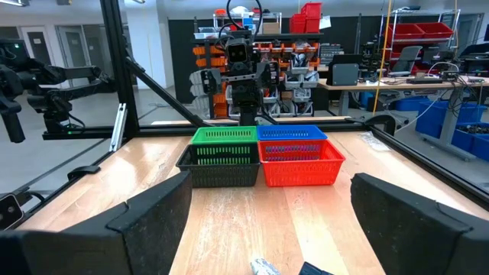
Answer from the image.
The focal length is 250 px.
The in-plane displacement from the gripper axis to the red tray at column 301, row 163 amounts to 0.084 meters right and 0.133 meters down.
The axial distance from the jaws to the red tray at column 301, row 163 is 0.292 meters.
